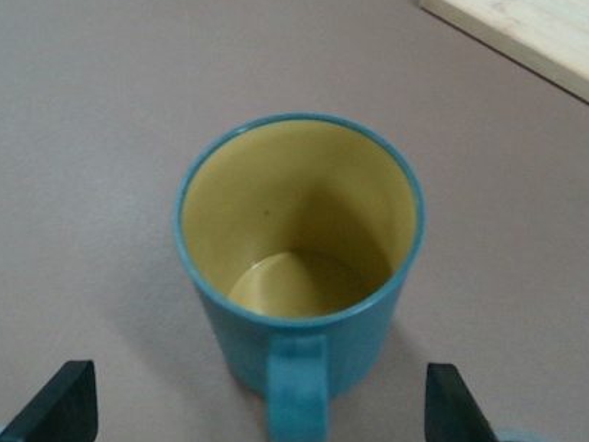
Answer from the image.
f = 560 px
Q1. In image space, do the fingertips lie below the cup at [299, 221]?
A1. Yes.

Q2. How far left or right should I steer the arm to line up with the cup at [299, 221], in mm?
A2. 12 millimeters to the right, approximately.

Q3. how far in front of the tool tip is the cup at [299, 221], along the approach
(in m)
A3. Looks like 0.095 meters.

